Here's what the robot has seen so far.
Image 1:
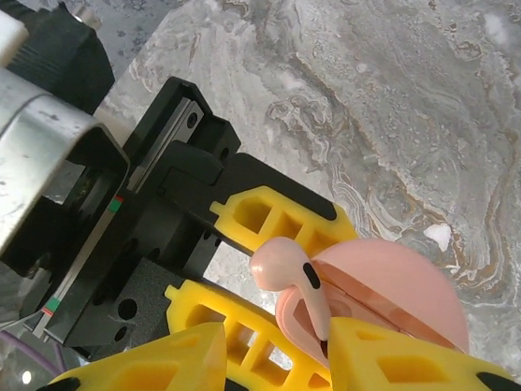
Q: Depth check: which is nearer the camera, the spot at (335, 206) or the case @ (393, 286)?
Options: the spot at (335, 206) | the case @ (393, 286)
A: the case @ (393, 286)
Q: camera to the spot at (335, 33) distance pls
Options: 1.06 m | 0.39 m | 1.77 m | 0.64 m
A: 0.39 m
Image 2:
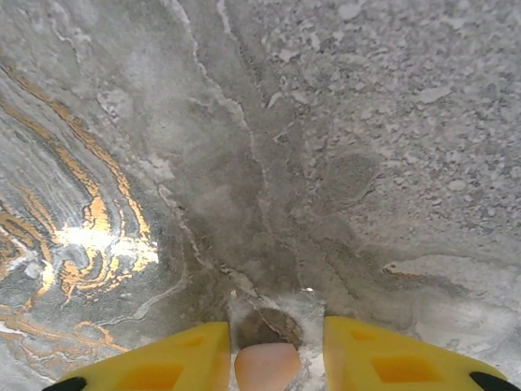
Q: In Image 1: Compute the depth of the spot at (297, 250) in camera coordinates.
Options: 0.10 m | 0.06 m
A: 0.10 m
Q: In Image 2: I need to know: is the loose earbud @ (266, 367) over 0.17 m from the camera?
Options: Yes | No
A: No
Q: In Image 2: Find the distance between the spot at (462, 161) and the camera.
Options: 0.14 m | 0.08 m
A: 0.08 m
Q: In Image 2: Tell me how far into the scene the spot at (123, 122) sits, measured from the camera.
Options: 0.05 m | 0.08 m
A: 0.08 m
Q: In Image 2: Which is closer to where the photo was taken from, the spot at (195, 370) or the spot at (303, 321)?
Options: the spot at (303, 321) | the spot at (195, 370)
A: the spot at (195, 370)
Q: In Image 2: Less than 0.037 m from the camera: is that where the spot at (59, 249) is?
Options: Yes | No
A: No
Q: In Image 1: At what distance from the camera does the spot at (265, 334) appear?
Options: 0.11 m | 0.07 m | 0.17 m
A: 0.11 m
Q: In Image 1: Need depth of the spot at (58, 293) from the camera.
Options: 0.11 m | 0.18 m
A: 0.11 m
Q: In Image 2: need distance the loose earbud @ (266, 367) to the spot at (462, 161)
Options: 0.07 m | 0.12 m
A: 0.07 m
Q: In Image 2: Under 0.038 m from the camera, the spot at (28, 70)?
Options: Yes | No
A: No
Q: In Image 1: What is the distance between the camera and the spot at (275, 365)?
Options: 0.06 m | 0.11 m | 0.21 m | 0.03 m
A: 0.11 m
